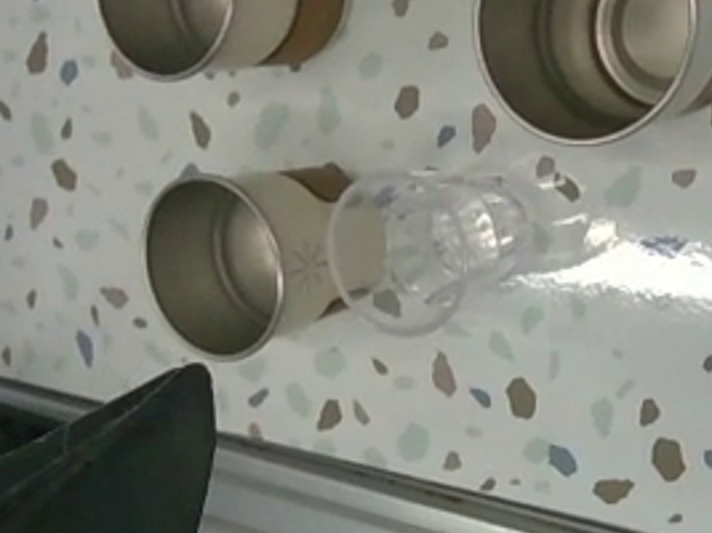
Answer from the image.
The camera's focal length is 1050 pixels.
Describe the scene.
Several metal-lined cups and a clear, see-through cup are on a white speckled surface with brown, green and blue flecks. A dark gripper finger reaches in from the lower left, and a metallic edge runs along the bottom. Bright light reflects off the surface on the right.
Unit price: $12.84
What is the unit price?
The unit price is $12.84.
how far away is the brown cups at <596, 11> from the camera in this shot
In meters, please.
From the lens, the brown cups at <596, 11> are about 0.40 metres away.
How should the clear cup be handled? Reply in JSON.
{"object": "clear cup", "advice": "Grip it gently by the sides and lift slowly, avoiding bumping nearby items."}
Check if point <468, 446> is closer to camera than point <628, 222>. Yes or no?
no
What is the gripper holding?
Nothing that can be seen.
What is the true 3D distance from the brown cups at <596, 11> to point <484, 345>? In meters, please.
In the real scene, the brown cups at <596, 11> and point <484, 345> are separated by 0.15 metres, point to point.
